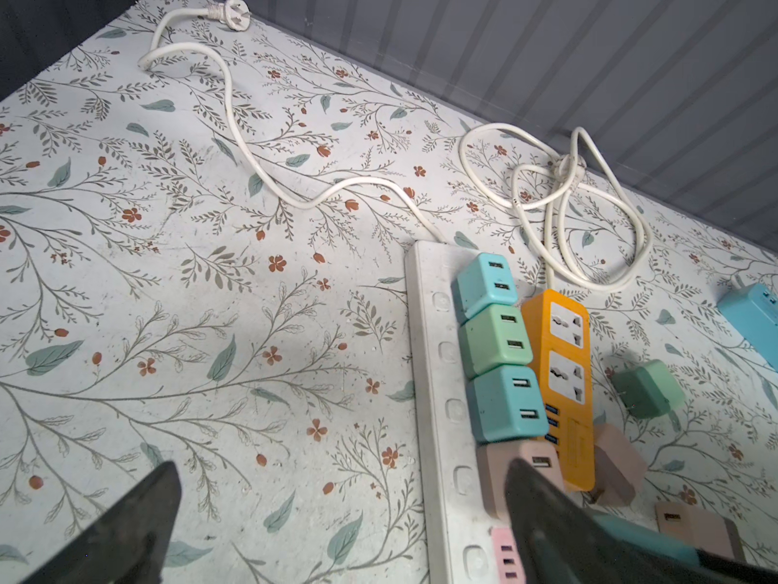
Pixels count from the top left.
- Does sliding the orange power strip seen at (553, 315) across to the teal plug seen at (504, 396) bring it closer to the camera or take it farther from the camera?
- closer
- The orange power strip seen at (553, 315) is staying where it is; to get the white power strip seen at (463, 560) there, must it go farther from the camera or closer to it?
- farther
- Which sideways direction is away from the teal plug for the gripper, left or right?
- left
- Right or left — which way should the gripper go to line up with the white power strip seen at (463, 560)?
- right
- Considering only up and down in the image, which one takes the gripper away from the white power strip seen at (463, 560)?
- up
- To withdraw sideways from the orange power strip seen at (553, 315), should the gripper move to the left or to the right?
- left
